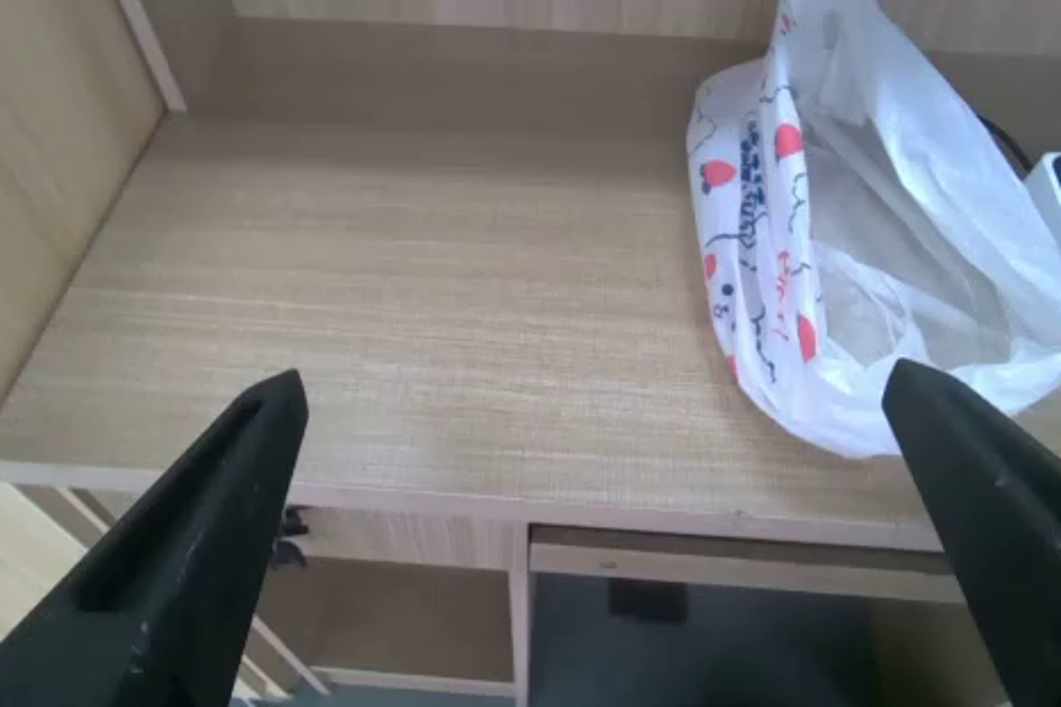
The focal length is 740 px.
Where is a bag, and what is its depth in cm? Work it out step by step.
Location: (878, 248)
Endpoints: (715, 315), (997, 149)
Size in pixels = √((997 - 715)² + (315 - 149)²) = 327 px
True size ≈ 21.6 cm
Depth = focal length × true size / size in pixels = 740 × 21.6 / 327 = 48.9 cm
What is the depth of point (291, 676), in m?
0.997
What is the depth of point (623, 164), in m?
0.577
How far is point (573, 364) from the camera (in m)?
0.469
